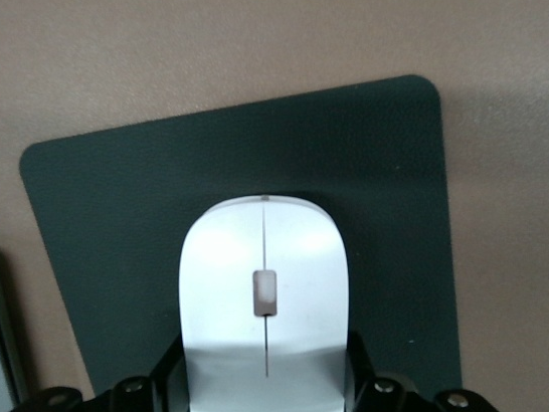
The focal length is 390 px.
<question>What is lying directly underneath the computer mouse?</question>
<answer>A dark green mat is under the mouse.</answer>
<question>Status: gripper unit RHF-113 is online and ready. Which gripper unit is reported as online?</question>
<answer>The unit reported as online is RHF-113.</answer>
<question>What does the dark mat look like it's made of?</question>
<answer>It looks like leather or a leather-like material with a fine grain.</answer>
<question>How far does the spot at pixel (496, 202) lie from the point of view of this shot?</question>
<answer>Roughly 6 inches</answer>
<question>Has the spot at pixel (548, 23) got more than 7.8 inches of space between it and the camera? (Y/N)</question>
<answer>N</answer>
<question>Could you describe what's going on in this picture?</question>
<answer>A white computer mouse sits on a dark green mat with rounded corners, on a plain tan surface. Black gripper parts with metal screws reach in from the bottom on both sides of the mouse.</answer>
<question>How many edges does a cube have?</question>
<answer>A cube has twelve edges.</answer>
